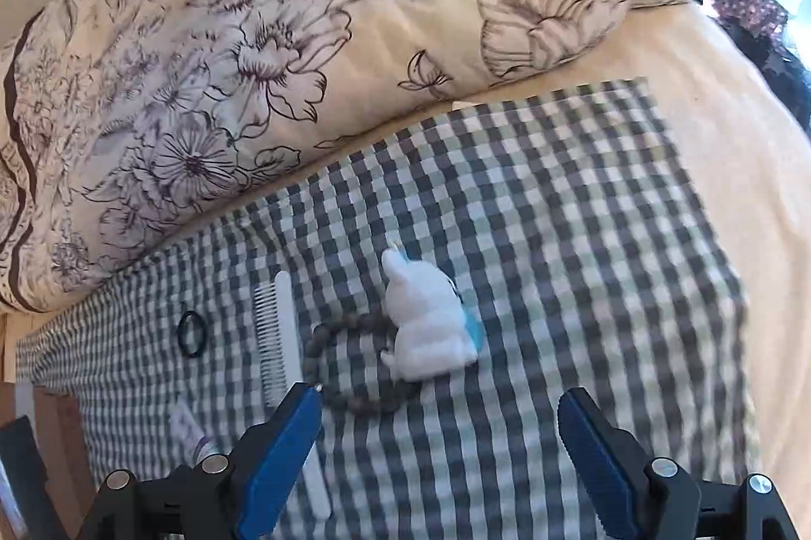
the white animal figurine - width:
5 cm.
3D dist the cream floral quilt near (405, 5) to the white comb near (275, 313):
24 cm.
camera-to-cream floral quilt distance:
20 cm.
